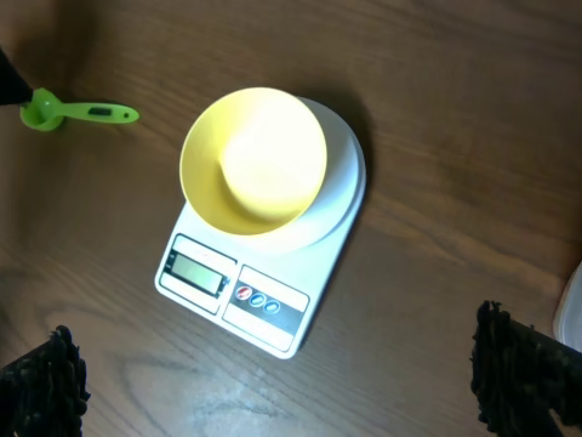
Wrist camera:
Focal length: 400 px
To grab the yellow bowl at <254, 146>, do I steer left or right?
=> left
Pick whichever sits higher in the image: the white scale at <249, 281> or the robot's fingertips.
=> The white scale at <249, 281> is higher in the image.
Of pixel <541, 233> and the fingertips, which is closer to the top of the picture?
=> Pixel <541, 233> is nearer the top of the picture than the fingertips.
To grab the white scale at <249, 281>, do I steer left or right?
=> left
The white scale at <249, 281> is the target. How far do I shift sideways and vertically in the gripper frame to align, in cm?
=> It's 1.6 cm left and 12.8 cm down.
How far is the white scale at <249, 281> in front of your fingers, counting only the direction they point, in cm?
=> 22.6 cm along the approach axis.
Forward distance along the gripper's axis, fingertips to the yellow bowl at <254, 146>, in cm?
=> 27.1 cm more.
